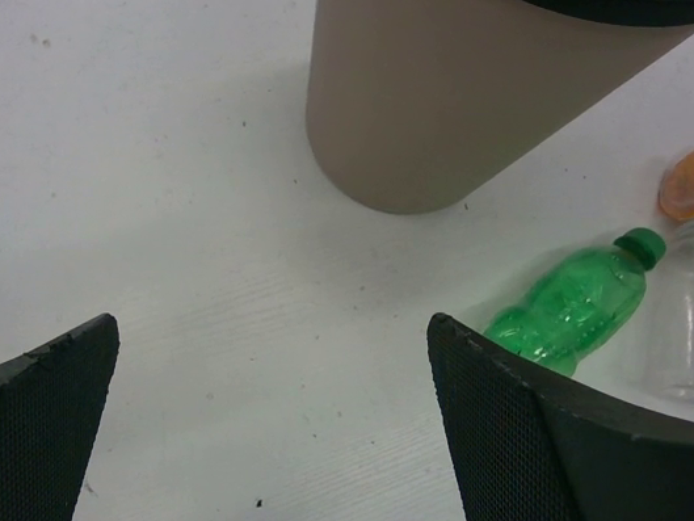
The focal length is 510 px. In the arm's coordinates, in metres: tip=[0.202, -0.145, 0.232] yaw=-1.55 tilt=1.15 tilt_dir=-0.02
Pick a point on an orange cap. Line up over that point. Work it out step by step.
Orange cap: pixel (686, 181)
Spot straight below the gripper: (254, 394)
Error right in the picture ~ 0.342 m
Error up in the picture ~ 0.164 m
Picture right, in the arm's axes = (cos(yaw), sin(yaw)) = (cos(-1.55), sin(-1.55)) = (0.021, -1.000)
Picture up, in the arm's axes = (-sin(yaw), cos(yaw)) = (1.000, 0.021)
Move = error right * picture right + error up * picture up = 0.342 * (0.021, -1.000) + 0.164 * (1.000, 0.021) = (0.171, -0.339) m
Target = tip + move = (0.202, -0.145) + (0.171, -0.339) = (0.373, -0.484) m
Length of the move = sqrt(0.171**2 + (-0.339)**2) = 0.380 m
Lined up to begin with (within 0.02 m)? 0.380 >= 0.02, so no
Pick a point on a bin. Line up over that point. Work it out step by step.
Bin: pixel (472, 89)
Spot straight below the gripper: (254, 394)
Error right in the picture ~ 0.088 m
Error up in the picture ~ 0.116 m
Picture right, in the arm's axes = (cos(yaw), sin(yaw)) = (cos(-1.55), sin(-1.55)) = (0.021, -1.000)
Picture up, in the arm's axes = (-sin(yaw), cos(yaw)) = (1.000, 0.021)
Move = error right * picture right + error up * picture up = 0.088 * (0.021, -1.000) + 0.116 * (1.000, 0.021) = (0.118, -0.086) m
Target = tip + move = (0.202, -0.145) + (0.118, -0.086) = (0.320, -0.231) m
Length of the move = sqrt(0.118**2 + (-0.086)**2) = 0.146 m
Lined up to begin with (within 0.02 m)? 0.146 >= 0.02, so no
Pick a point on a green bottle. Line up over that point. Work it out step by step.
Green bottle: pixel (568, 314)
Spot straight below the gripper: (254, 394)
Error right in the picture ~ 0.211 m
Error up in the picture ~ 0.050 m
Picture right, in the arm's axes = (cos(yaw), sin(yaw)) = (cos(-1.55), sin(-1.55)) = (0.021, -1.000)
Picture up, in the arm's axes = (-sin(yaw), cos(yaw)) = (1.000, 0.021)
Move = error right * picture right + error up * picture up = 0.211 * (0.021, -1.000) + 0.050 * (1.000, 0.021) = (0.054, -0.210) m
Target = tip + move = (0.202, -0.145) + (0.054, -0.210) = (0.256, -0.355) m
Length of the move = sqrt(0.054**2 + (-0.210)**2) = 0.217 m
Lined up to begin with (within 0.02 m)? 0.217 >= 0.02, so no
